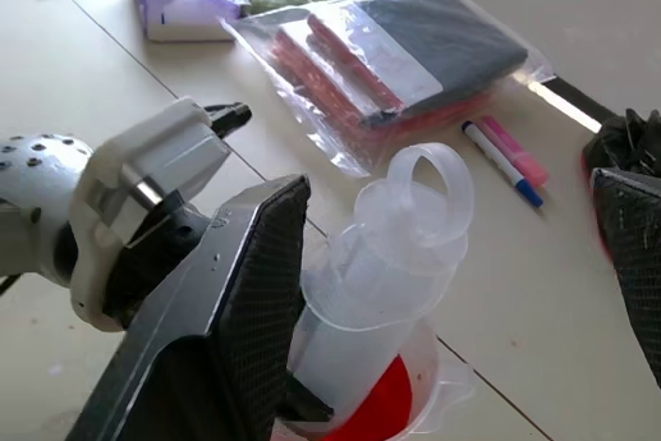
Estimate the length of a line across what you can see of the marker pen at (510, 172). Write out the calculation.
Physical span ≈ 12.2 cm
Edges: (464, 123), (541, 205)
Span in pixels = √((541 - 464)² + (205 - 123)²) = 112 px
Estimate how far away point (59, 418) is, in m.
0.270
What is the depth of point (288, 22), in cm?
53.2
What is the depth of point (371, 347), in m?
0.206
